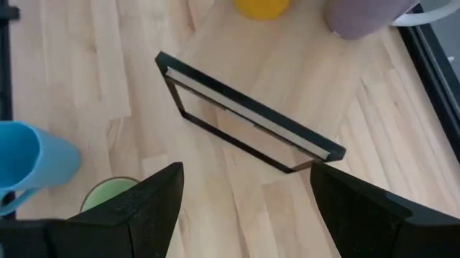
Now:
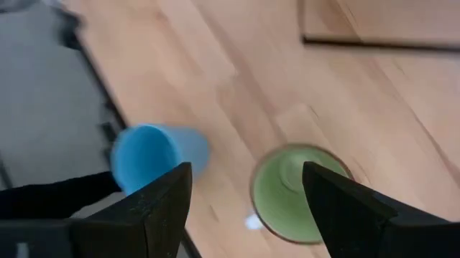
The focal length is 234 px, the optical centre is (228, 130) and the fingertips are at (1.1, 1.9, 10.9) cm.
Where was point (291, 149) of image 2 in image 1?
[126, 181]
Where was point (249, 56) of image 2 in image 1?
[144, 107]
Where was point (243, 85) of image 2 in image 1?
[131, 125]
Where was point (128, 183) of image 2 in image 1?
out of view
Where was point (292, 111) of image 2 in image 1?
[157, 158]
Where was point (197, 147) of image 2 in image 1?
[66, 161]
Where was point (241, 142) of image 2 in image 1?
[109, 169]
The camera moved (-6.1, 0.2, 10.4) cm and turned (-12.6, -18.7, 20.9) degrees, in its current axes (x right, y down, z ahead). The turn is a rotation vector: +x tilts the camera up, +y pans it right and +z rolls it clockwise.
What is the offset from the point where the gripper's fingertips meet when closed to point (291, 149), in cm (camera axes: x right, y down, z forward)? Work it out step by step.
Match in image 1: (126, 181)
Lens distortion: small
With the camera's turn undone = (126, 181) rotated by (12.6, 18.7, -20.9) degrees = (222, 144)
Parallax in x = 222 - 291 = -69 px
Pixels from centre = 222 - 228 = -6 px
Depth = (focal length · move right - pixels from centre · move ahead) / parallax = (234 · (-6.1) - (-6) · 10.4) / (-69) = (-1427.4 - (-62.4)) / (-69) = -1365 / (-69) = 19.8 cm
Right of the camera = (x - centre x) · depth / focal length = (291 - 228) · 19.8 / 234 = 5.3 cm
Down from the camera = (y - centre y) · depth / focal length = (149 - 130) · 19.8 / 234 = 1.6 cm
From the fingertips = (right, down, depth) - fingertips = (5.3, 1.6, 19.8) - (1.1, 1.9, 10.9) = (4.2, -0.3, 8.9) cm
Is that point where the fingertips would close? no
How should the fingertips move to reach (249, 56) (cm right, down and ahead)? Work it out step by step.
Match in image 1: (144, 107)
Lens distortion: small
With the camera's turn undone = (144, 107) rotated by (12.6, 18.7, -20.9) degrees = (209, 75)
Parallax in x = 209 - 249 = -40 px
Pixels from centre = 209 - 228 = -19 px
Depth = (focal length · move right - pixels from centre · move ahead) / parallax = (234 · (-6.1) - (-19) · 10.4) / (-40) = (-1427.4 - (-197.6)) / (-40) = -1229.8 / (-40) = 30.7 cm
Right of the camera = (x - centre x) · depth / focal length = (249 - 228) · 30.7 / 234 = 2.8 cm
Down from the camera = (y - centre y) · depth / focal length = (56 - 130) · 30.7 / 234 = -9.7 cm
From the fingertips = (right, down, depth) - fingertips = (2.8, -9.7, 30.7) - (1.1, 1.9, 10.9) = (1.7, -11.6, 19.8) cm
Is that point where the fingertips would close? no
